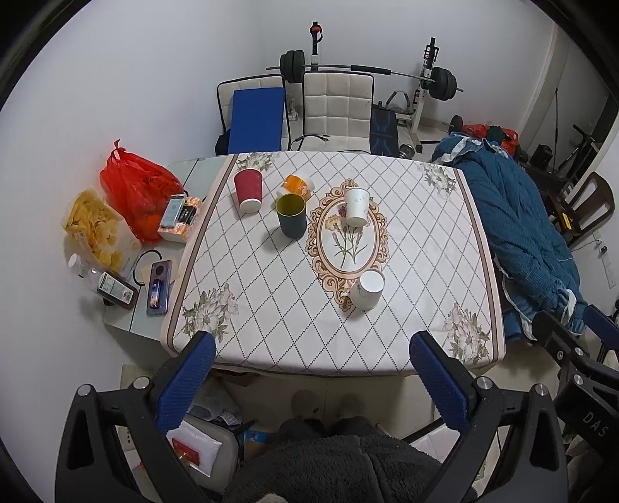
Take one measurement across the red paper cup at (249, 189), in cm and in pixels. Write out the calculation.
True size ≈ 7.5 cm
Edges: (235, 192), (262, 188)
Size in pixels = √((262 - 235)² + (192 - 188)²) = 27 px
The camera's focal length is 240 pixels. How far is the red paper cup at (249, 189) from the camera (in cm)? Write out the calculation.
Depth = focal length × true size / size in pixels = 240 × 7.5 / 27 = 66.7 cm
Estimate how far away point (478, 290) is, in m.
0.519
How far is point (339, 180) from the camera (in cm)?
69.9
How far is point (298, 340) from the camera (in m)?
0.489
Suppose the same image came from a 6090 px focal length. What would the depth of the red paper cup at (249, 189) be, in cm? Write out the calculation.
Depth = focal length × true size / size in pixels = 6090 × 7.5 / 27 = 1691.7 cm
